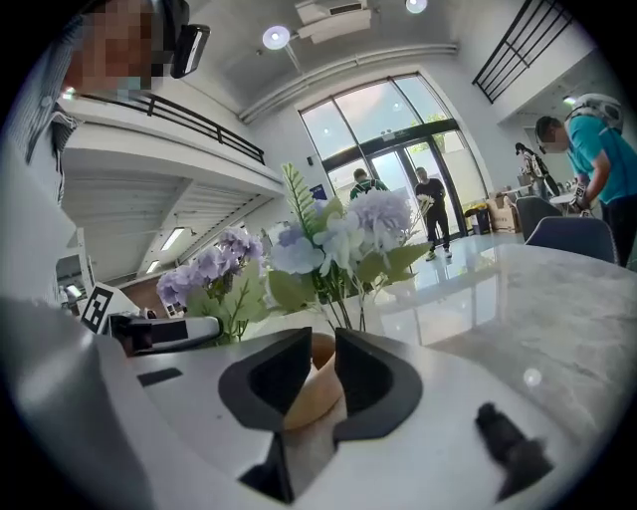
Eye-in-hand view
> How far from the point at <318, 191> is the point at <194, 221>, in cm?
305.7 cm
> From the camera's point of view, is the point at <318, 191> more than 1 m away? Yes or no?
yes
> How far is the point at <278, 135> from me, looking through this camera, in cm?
309.2 cm
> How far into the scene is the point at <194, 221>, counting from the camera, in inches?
117.2 in
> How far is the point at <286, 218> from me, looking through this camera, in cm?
337.6 cm
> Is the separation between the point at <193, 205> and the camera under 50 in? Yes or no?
no
